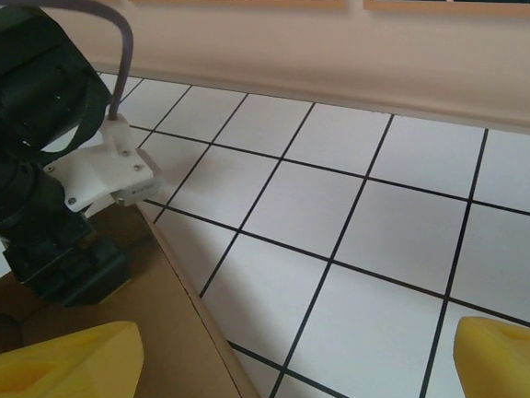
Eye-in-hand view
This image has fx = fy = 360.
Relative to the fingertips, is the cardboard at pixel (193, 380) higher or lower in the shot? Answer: lower
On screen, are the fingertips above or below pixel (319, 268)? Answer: below
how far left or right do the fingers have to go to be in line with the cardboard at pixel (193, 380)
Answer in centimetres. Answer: left 7.9 cm
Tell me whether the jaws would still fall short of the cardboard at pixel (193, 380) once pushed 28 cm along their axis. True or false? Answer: false
